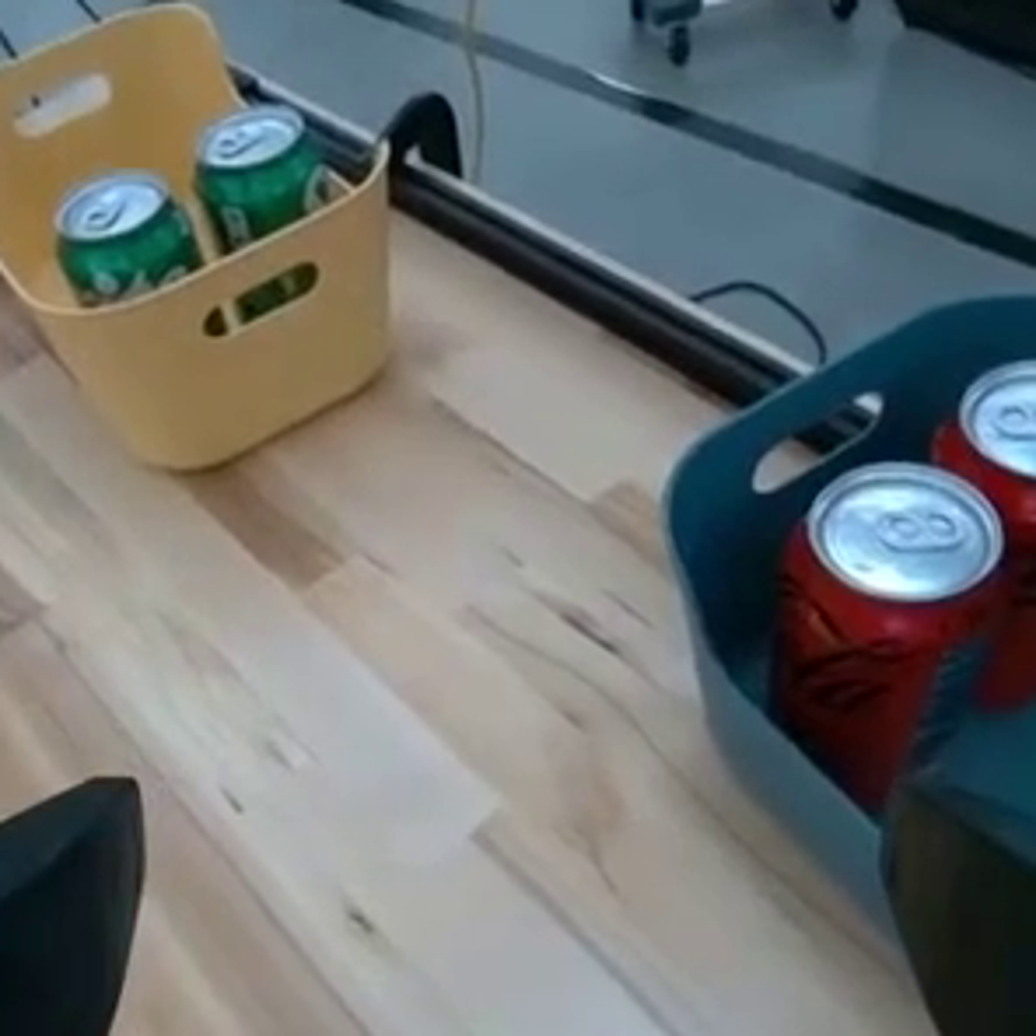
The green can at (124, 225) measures 6 cm across.
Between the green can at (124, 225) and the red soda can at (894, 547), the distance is 36 cm.
